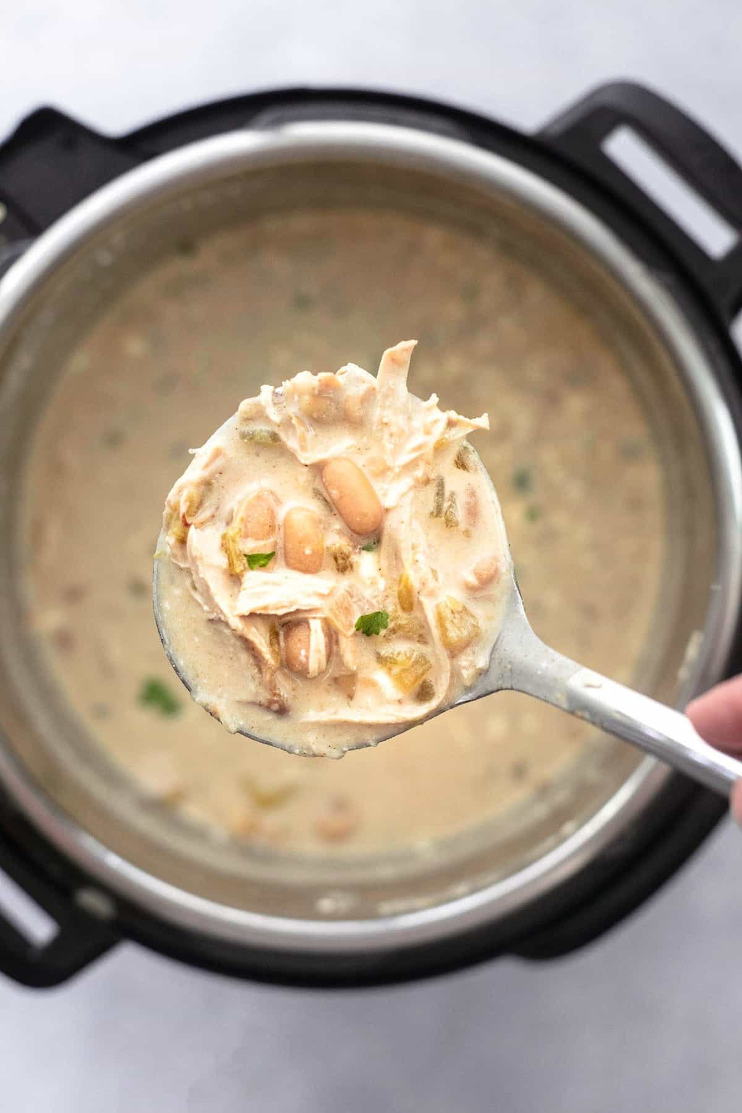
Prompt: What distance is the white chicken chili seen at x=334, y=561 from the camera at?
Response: 406 millimetres.

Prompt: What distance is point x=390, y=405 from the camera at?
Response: 405 millimetres.

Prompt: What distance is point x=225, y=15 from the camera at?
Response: 539 millimetres.

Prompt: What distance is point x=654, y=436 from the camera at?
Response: 542 millimetres.

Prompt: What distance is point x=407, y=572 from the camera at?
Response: 397 millimetres.

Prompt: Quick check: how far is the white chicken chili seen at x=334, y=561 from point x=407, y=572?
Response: 20 millimetres.

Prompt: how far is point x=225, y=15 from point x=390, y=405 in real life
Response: 202 millimetres.

